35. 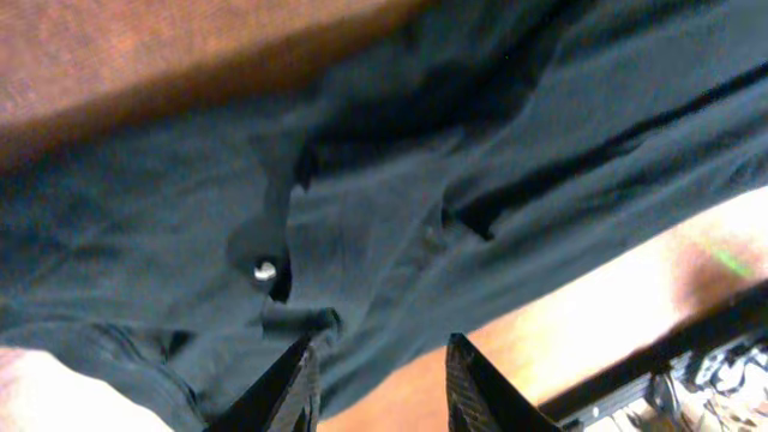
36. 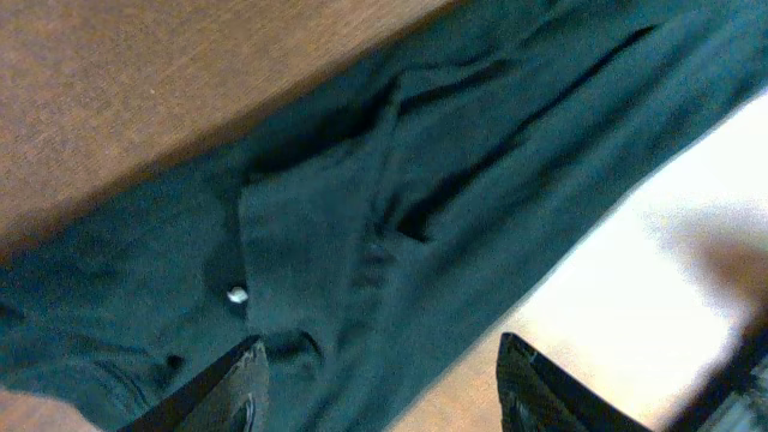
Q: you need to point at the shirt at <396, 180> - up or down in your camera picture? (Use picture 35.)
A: Up
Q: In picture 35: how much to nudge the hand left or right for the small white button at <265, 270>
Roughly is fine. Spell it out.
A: Left by two inches
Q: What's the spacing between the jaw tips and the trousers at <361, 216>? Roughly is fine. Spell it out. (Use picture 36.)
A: Five inches
